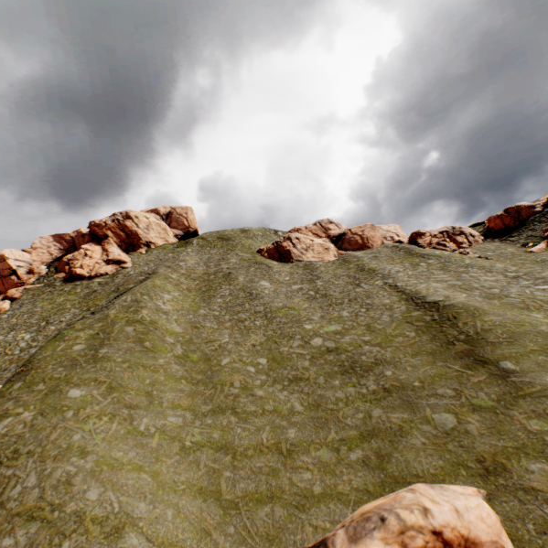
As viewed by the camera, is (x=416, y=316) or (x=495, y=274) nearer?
(x=416, y=316)

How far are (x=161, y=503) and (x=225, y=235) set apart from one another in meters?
68.2

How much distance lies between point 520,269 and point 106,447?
155 feet

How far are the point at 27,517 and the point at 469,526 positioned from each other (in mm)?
17732

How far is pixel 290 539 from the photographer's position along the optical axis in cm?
1282

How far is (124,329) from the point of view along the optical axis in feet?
98.0

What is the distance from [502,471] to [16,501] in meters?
22.1

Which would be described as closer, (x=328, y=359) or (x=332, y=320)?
(x=328, y=359)

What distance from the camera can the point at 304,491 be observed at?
587 inches

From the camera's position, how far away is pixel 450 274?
124ft

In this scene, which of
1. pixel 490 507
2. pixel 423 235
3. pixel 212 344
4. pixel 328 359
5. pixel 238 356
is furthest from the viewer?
pixel 423 235

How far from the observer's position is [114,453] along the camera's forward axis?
52.8 ft

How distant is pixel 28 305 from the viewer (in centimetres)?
4990

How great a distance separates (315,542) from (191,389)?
1460 cm

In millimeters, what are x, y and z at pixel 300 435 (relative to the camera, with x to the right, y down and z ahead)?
(1653, 10131, 18572)

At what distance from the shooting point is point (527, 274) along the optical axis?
35.4 meters

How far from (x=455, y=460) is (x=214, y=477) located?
12.4m

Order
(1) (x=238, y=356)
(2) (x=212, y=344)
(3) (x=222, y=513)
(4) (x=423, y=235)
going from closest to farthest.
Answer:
(3) (x=222, y=513) → (1) (x=238, y=356) → (2) (x=212, y=344) → (4) (x=423, y=235)

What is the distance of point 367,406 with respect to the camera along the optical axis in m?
19.8

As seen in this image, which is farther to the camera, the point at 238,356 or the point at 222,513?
the point at 238,356

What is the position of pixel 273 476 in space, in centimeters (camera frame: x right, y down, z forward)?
(-6, 1094, 1598)

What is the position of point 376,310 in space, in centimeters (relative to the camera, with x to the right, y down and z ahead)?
(1121, 403, 3232)

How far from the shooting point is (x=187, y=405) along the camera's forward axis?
71.2ft
